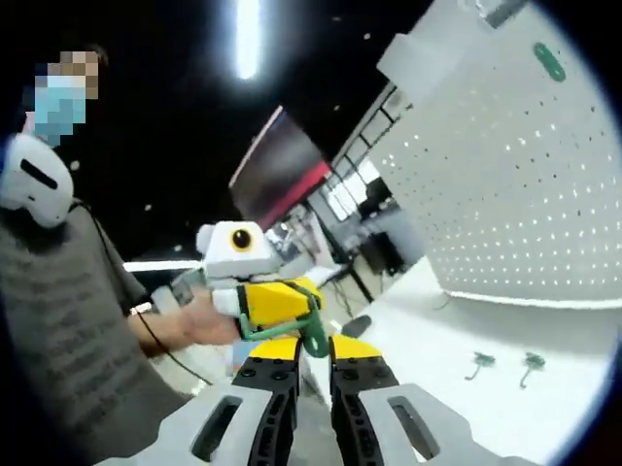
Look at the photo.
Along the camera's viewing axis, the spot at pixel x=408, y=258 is 8.1 feet out.
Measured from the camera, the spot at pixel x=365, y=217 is 10.0 feet away.
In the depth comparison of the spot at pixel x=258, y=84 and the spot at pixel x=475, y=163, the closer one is the spot at pixel x=475, y=163.
